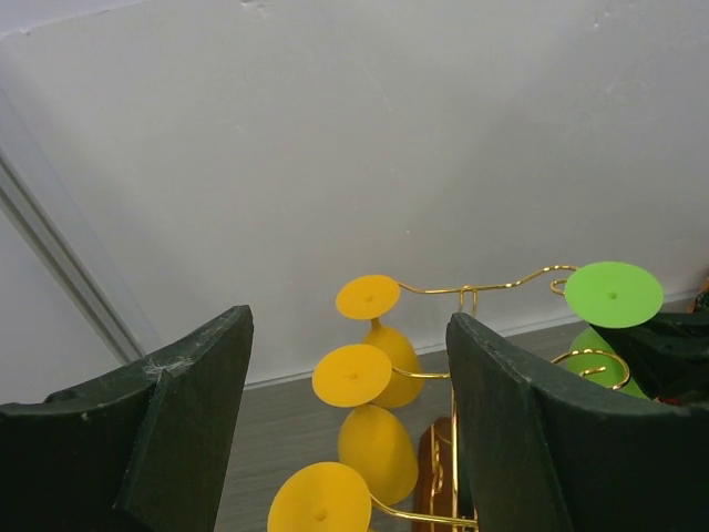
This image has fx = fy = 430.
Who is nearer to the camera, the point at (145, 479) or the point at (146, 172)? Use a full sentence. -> Of the point at (145, 479) and the point at (146, 172), the camera is closer to the point at (145, 479).
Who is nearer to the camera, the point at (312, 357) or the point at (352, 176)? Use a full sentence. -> Of the point at (312, 357) and the point at (352, 176), the camera is closer to the point at (352, 176).
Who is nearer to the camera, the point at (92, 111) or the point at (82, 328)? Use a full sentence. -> Of the point at (92, 111) and the point at (82, 328), the camera is closer to the point at (92, 111).
